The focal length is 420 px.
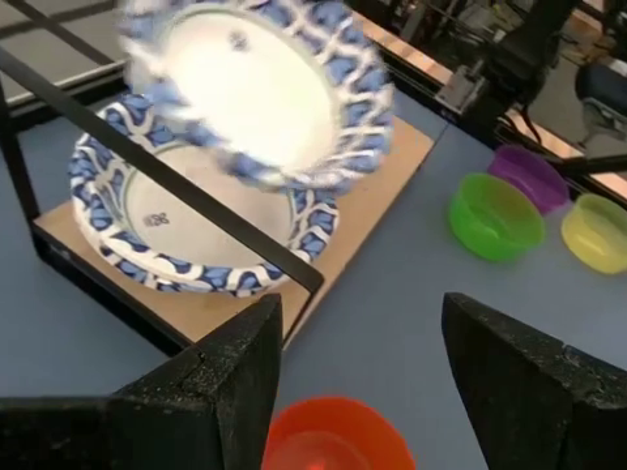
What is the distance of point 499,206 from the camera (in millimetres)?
539

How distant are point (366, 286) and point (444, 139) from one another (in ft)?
1.137

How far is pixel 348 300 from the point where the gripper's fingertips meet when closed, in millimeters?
306

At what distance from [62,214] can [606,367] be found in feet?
1.131

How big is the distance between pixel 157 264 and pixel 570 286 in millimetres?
511

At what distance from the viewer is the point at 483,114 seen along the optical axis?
0.676m

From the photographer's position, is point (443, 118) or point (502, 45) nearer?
point (502, 45)

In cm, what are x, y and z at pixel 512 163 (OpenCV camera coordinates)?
(29.6, -10.6, 62.0)

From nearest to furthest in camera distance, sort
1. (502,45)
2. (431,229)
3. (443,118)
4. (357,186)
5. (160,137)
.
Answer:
1. (160,137)
2. (357,186)
3. (431,229)
4. (502,45)
5. (443,118)

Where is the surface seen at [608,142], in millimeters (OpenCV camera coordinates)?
(1517, -475, 2122)

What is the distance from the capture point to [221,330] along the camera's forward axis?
0.083 m

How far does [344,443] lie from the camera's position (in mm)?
314

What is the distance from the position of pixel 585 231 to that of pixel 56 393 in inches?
24.76

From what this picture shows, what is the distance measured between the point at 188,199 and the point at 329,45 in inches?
6.81

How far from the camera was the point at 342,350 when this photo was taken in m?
0.376

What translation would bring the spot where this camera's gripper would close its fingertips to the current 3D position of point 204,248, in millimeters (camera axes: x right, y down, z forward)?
(-86, -11, 177)

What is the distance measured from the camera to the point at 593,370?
6.5cm

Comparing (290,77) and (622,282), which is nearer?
(290,77)

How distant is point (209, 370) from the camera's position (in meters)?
0.066

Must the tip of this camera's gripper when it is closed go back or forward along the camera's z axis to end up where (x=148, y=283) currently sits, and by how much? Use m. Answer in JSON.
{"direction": "forward", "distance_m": 0.157}

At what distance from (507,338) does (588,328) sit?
52.0 cm

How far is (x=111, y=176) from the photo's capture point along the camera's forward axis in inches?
11.62

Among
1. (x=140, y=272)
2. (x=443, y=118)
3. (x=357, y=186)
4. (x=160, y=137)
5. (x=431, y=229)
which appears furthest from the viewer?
(x=443, y=118)

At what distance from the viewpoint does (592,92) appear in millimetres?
2086

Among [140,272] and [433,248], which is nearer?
[140,272]

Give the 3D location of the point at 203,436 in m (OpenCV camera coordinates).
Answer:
(-0.014, 0.026, 0.055)

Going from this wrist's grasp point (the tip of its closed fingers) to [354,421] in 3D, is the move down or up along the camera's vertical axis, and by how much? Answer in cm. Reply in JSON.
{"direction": "down", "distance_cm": 11.5}
